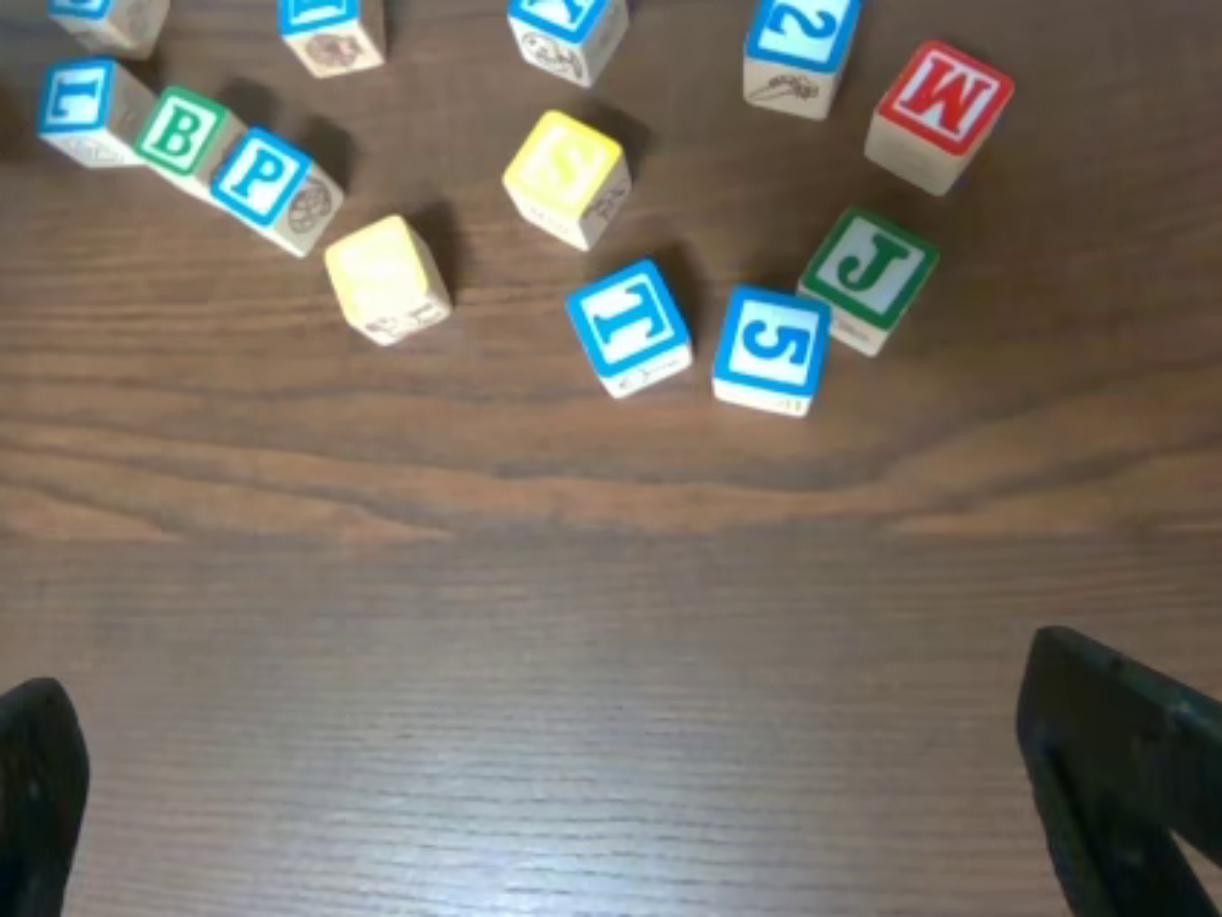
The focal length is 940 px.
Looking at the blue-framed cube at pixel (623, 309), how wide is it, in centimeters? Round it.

Probably around 3 centimeters.

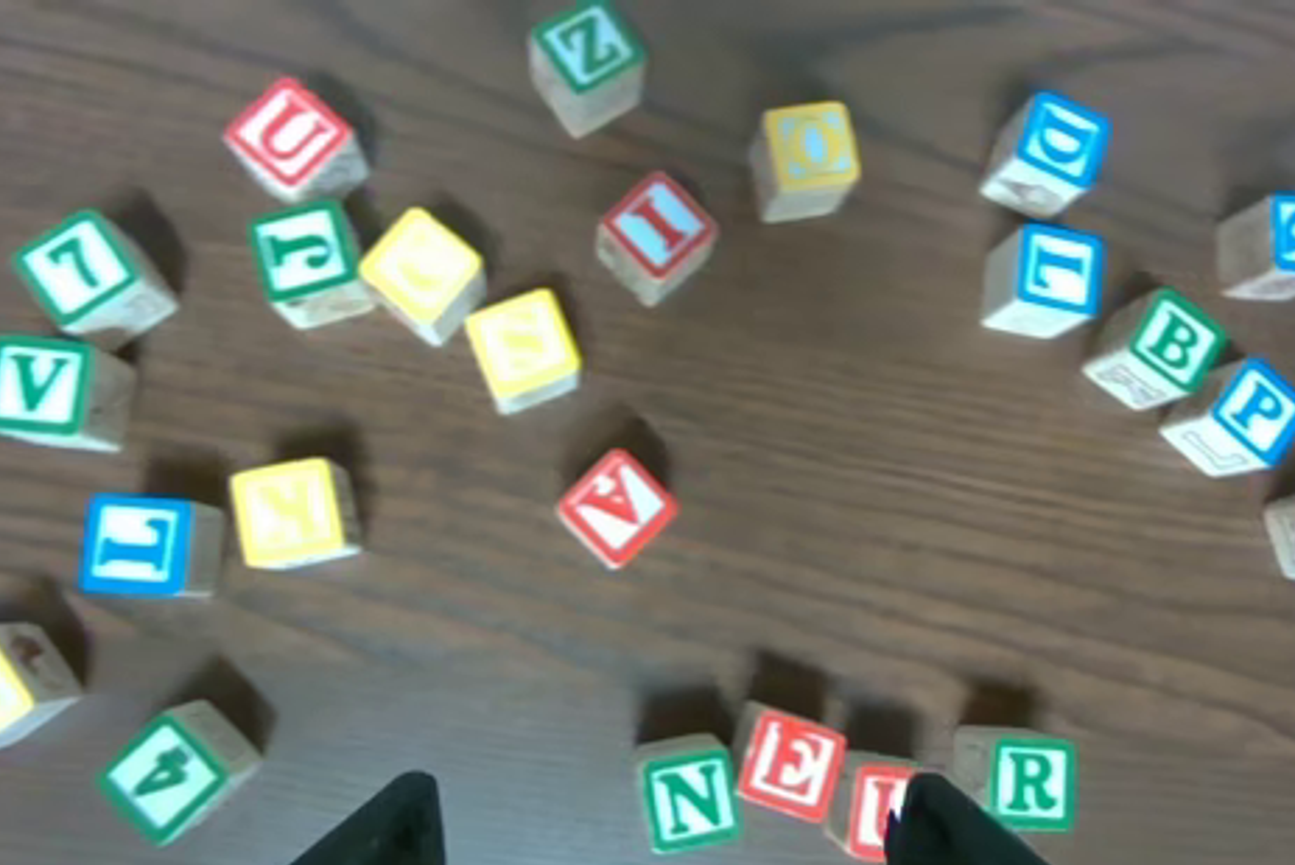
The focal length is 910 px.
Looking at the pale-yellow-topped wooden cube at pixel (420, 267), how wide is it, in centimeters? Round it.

Probably around 4 centimeters.

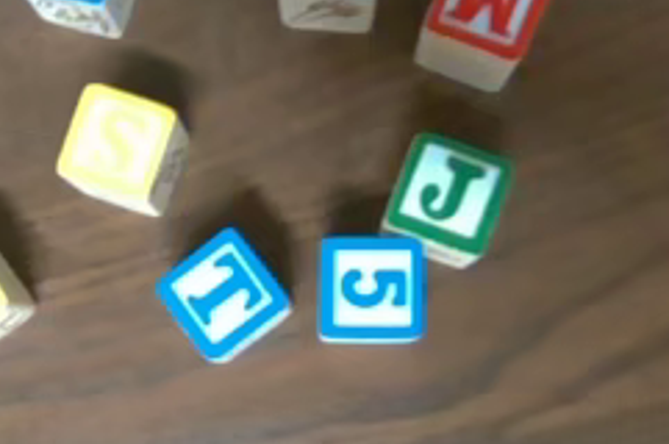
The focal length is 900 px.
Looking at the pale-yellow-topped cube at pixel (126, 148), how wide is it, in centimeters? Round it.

Probably around 4 centimeters.

